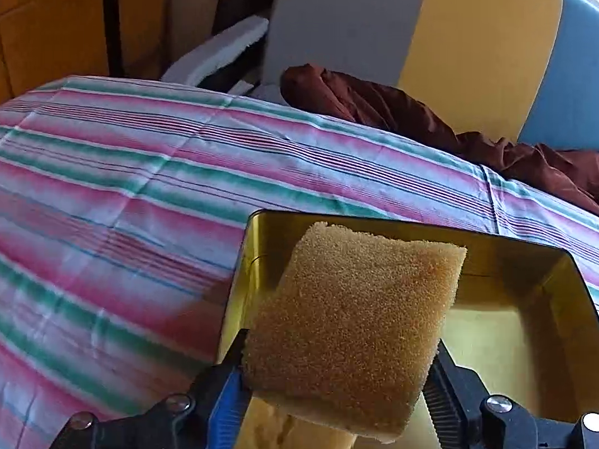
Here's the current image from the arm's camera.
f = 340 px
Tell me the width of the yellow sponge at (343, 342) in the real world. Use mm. 53
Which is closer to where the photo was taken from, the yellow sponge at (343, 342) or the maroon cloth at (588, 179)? yellow sponge
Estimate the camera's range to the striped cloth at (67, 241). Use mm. 238
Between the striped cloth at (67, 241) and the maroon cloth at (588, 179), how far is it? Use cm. 79.8
